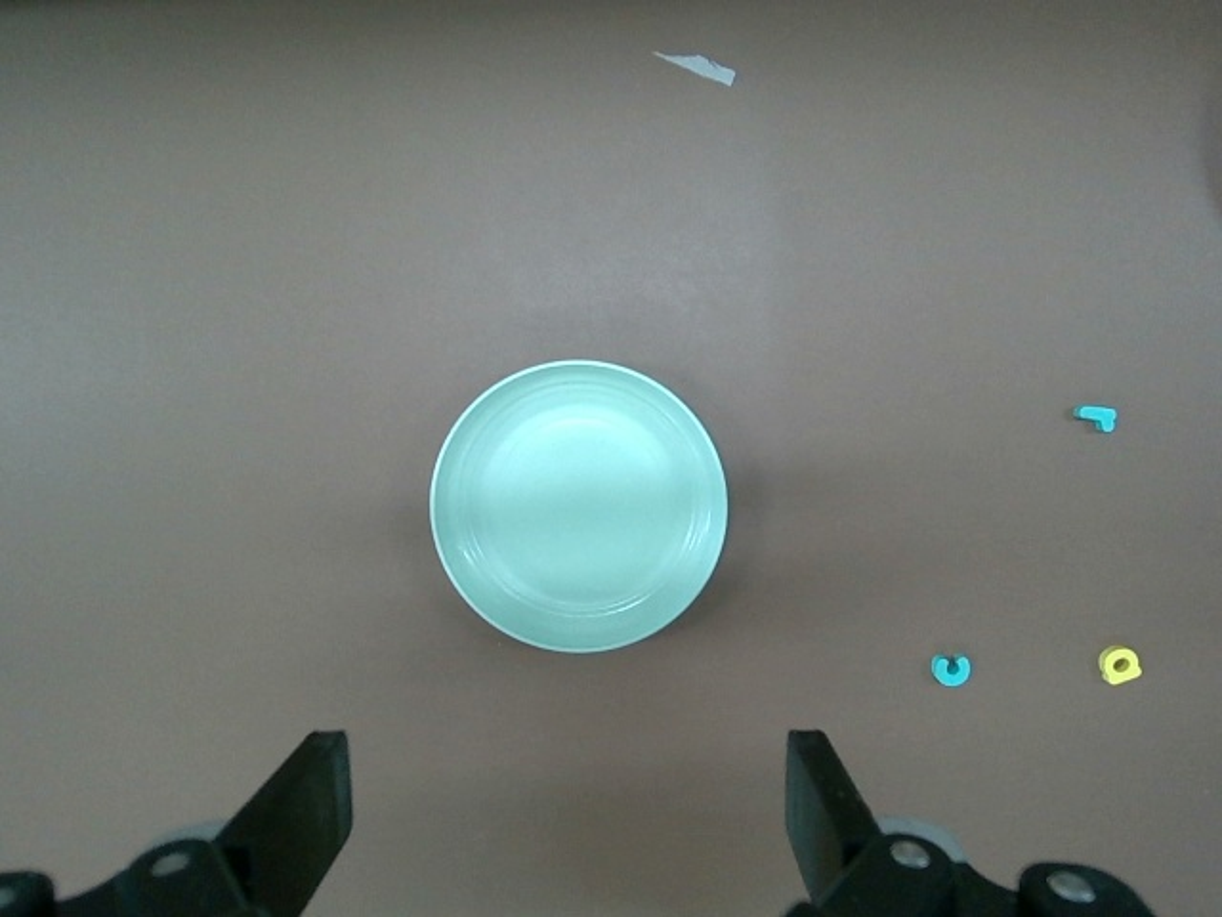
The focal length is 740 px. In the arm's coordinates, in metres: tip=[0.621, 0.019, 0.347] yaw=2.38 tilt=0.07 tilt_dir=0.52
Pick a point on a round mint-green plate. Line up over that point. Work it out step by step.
Round mint-green plate: at (579, 495)
Going straight down, the gripper lands at: (612, 478)
Gap right in the picture ≈ -0.023 m
Gap up in the picture ≈ -0.012 m
Picture right, in the arm's axes = (cos(yaw), sin(yaw)) = (cos(2.38), sin(2.38)) = (-0.724, 0.690)
Picture up, in the arm's axes = (-sin(yaw), cos(yaw)) = (-0.690, -0.724)
Move = gap right × picture right + gap up × picture up = -0.023 × (-0.724, 0.690) + (-0.012) × (-0.690, -0.724) = (0.025, -0.007) m
Goal = tip + move = (0.621, 0.019) + (0.025, -0.007) = (0.646, 0.012) m
Length of the move = √(0.025² + (-0.007)²) = 0.026 m
Lined up already (within 0.02 m)? 0.026 ≥ 0.02, so no
